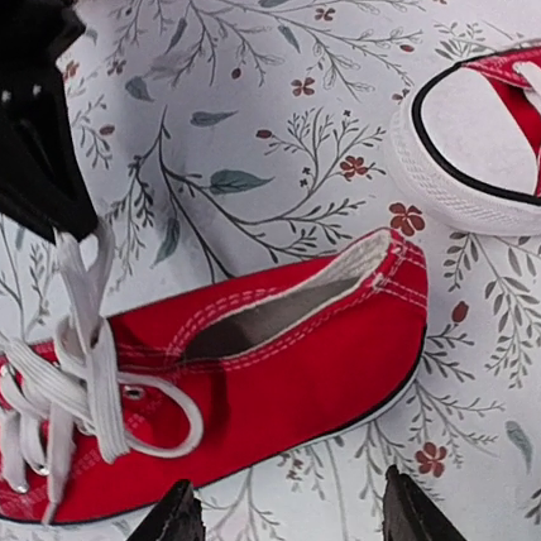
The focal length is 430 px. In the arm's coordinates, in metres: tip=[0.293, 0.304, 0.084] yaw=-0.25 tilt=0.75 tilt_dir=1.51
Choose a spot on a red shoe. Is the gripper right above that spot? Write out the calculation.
Red shoe: at (247, 368)
Where the gripper would land: (324, 457)
Error right in the image: about -0.021 m
Error up in the image: about 0.035 m
Image right, in the arm's axes = (cos(yaw), sin(yaw)) = (cos(-0.25), sin(-0.25)) = (0.969, -0.247)
Image up, in the arm's axes = (-sin(yaw), cos(yaw)) = (0.247, 0.969)
Move = error right * image right + error up * image up = -0.021 * (0.969, -0.247) + 0.035 * (0.247, 0.969) = (-0.012, 0.039) m
Target = tip + move = (0.293, 0.304) + (-0.012, 0.039) = (0.281, 0.343) m
Distance to move = sqrt((-0.012)^2 + 0.039^2) = 0.041 m
Lined up (within 0.02 m)? 0.041 >= 0.02, so no
